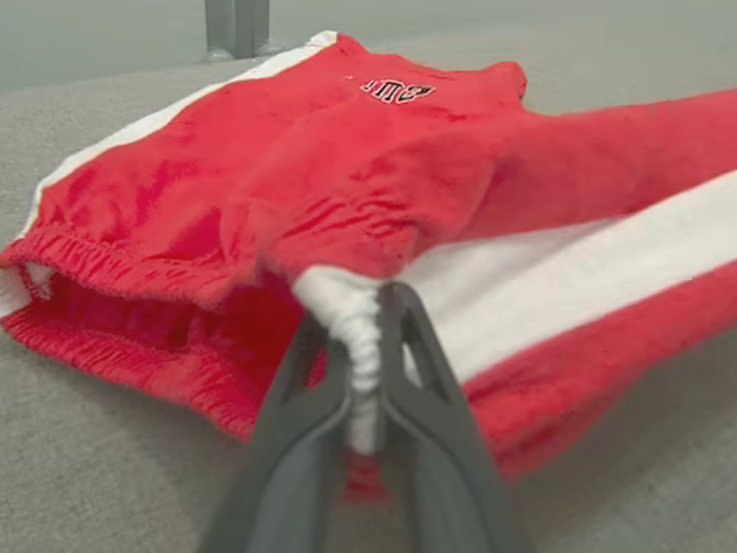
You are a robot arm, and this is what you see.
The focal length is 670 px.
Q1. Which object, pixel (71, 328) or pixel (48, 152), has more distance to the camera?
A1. Pixel (48, 152)

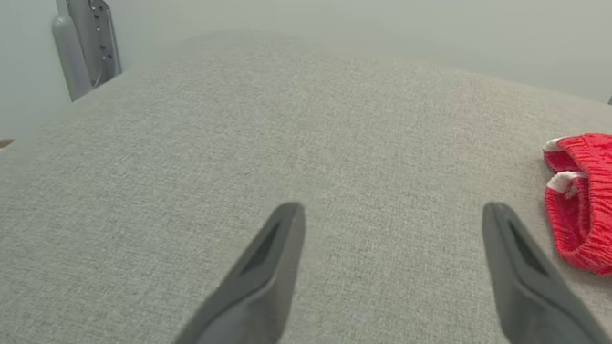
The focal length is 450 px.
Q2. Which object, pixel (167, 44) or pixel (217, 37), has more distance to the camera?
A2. Pixel (167, 44)

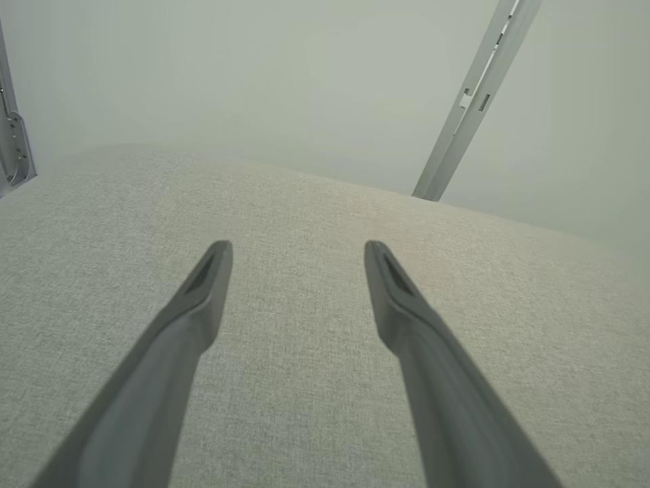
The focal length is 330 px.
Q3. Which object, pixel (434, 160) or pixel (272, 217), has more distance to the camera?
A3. Pixel (434, 160)

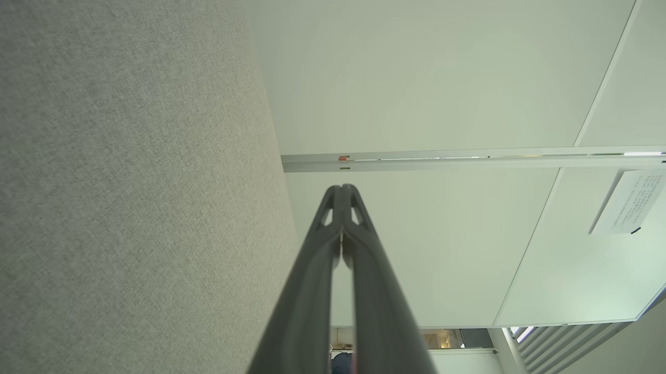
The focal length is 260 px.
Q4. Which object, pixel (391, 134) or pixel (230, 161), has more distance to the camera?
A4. Pixel (391, 134)

